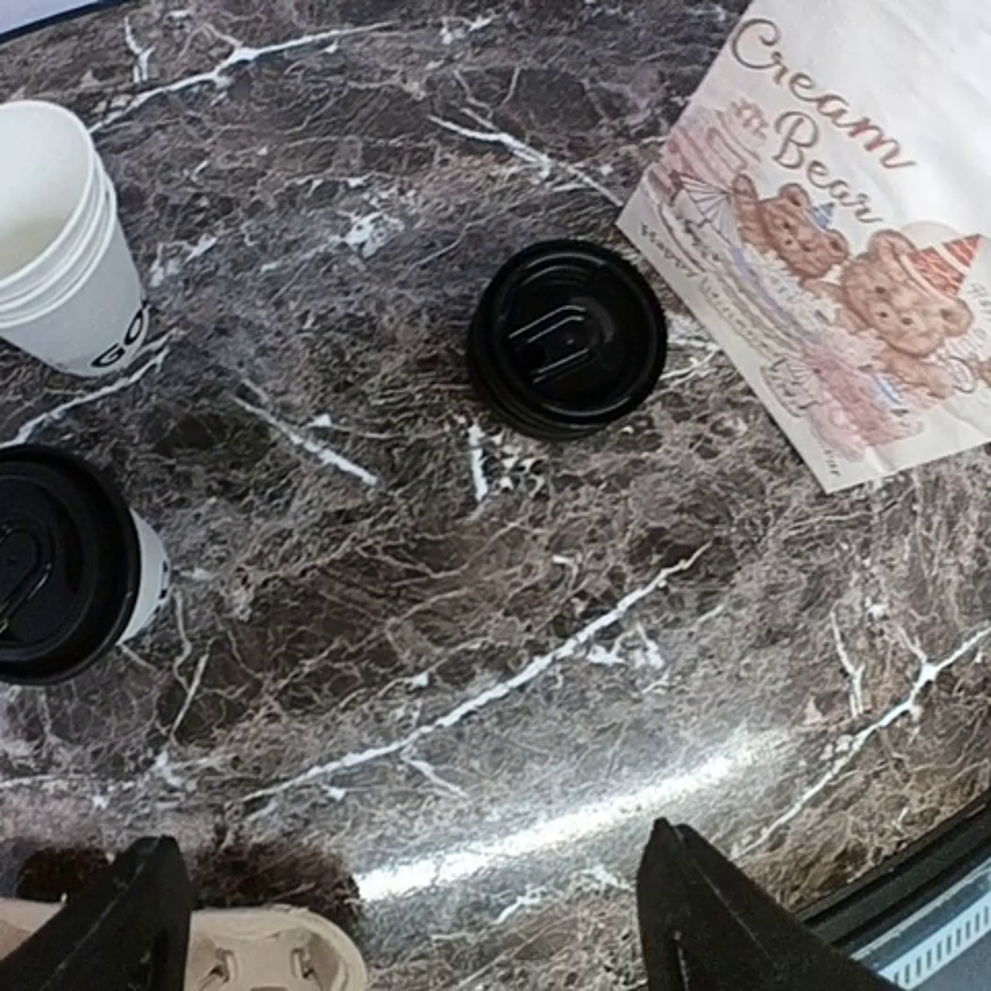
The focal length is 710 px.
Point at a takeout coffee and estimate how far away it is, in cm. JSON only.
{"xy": [36, 562], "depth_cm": 22.3}
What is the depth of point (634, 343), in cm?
31.7
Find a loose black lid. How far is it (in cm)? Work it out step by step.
Pixel: (566, 337)
Endpoints: (497, 273), (632, 408)
Span in the image = √((632 − 497)² + (408 − 273)²) = 191 px
Actual span ≈ 8.8 cm
Distance from the camera = focal length × actual span ÷ span in the image = 710 × 8.8 ÷ 191 = 32.7 cm
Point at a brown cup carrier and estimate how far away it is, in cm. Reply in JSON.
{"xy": [242, 954], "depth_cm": 31.5}
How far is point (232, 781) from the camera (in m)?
0.330
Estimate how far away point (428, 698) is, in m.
0.344
